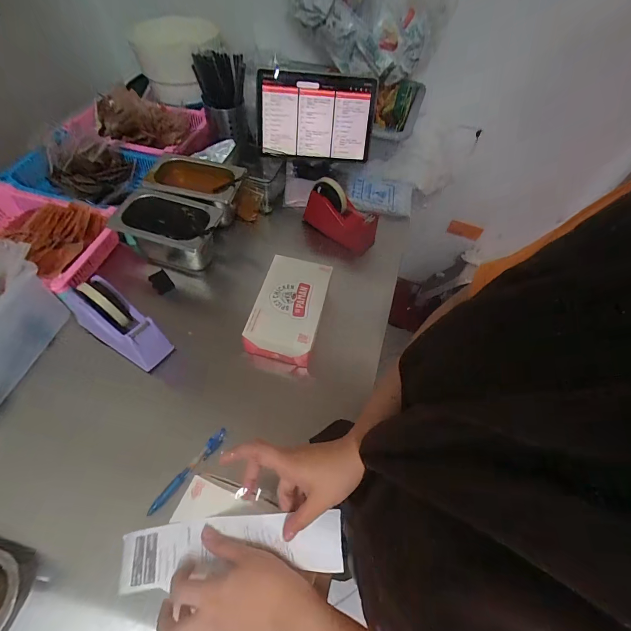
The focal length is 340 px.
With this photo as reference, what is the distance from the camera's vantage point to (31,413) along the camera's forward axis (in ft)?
1.810

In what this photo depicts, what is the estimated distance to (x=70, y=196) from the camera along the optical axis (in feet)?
2.345

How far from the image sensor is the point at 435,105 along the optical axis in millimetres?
964

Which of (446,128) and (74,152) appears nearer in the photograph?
(74,152)

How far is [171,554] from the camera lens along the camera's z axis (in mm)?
376

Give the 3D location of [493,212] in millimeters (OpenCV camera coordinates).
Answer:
(632, -364, 1219)

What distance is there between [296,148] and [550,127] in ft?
2.863

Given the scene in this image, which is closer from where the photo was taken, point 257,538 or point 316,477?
point 316,477

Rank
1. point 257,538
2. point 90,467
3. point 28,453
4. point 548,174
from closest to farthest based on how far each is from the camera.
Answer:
1. point 257,538
2. point 28,453
3. point 90,467
4. point 548,174

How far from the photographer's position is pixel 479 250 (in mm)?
1321

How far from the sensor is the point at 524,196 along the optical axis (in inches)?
47.64

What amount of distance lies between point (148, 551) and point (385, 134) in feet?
2.941

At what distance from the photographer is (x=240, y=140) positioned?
77.2cm

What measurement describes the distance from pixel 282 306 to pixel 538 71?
1.046m

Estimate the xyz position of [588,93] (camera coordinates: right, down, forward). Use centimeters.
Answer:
(81.7, -66.6, 102.9)

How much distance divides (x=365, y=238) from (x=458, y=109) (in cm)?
62.2

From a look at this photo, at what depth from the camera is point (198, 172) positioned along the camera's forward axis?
0.685 metres

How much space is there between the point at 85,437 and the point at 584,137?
160.4 centimetres

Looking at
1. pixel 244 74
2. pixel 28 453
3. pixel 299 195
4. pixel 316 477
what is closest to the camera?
pixel 316 477

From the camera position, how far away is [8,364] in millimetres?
522

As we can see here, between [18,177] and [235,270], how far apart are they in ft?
1.535

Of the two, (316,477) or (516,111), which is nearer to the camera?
(316,477)

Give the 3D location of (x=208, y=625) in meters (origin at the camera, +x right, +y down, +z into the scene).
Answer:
(-0.102, 0.297, 0.329)
